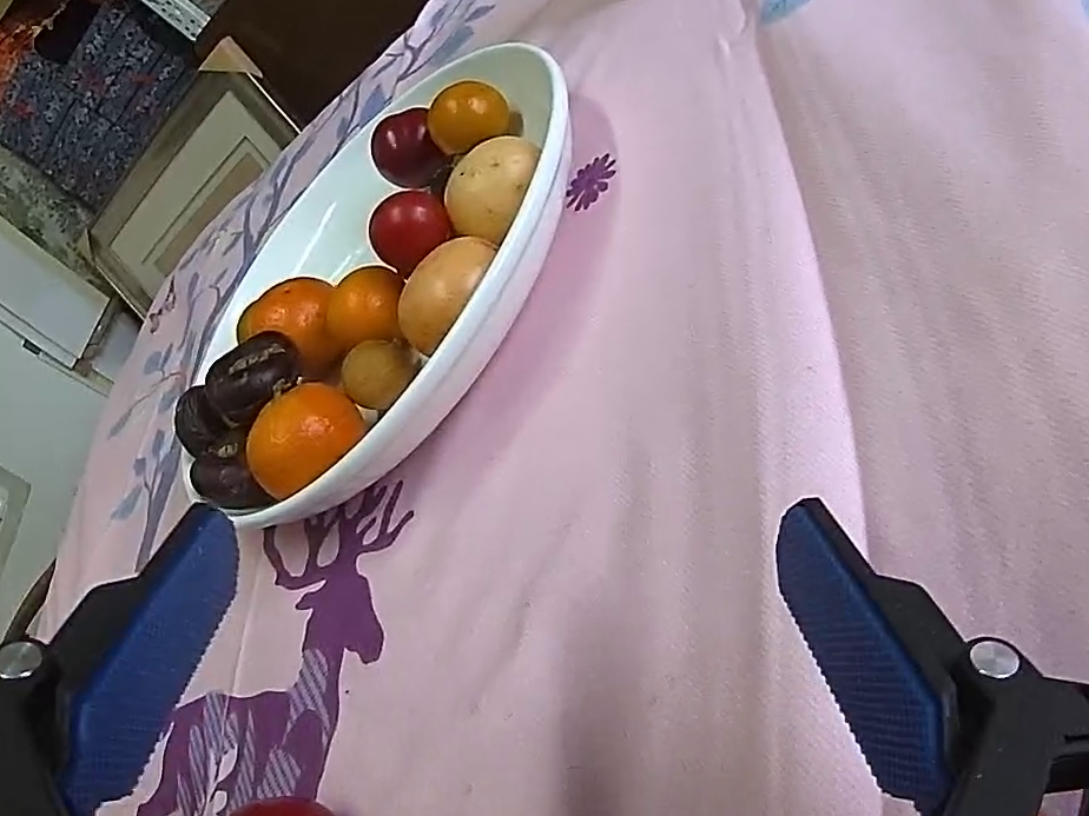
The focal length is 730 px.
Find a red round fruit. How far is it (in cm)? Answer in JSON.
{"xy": [410, 223], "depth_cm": 26.0}
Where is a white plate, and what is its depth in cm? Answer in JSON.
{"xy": [318, 238], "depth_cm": 42.1}
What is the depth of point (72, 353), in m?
1.400
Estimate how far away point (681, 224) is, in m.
0.227
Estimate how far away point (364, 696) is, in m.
0.209
